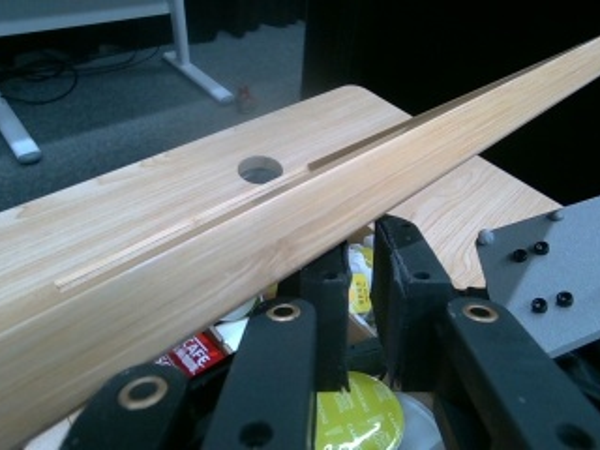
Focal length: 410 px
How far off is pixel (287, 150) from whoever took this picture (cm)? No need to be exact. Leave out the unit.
49
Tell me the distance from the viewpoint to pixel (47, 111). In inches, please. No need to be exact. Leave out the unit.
62
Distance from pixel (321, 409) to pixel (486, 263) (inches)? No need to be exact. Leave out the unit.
5
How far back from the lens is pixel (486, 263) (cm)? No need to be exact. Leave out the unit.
14
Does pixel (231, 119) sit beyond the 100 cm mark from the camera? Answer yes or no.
yes
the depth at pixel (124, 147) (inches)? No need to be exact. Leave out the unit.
58
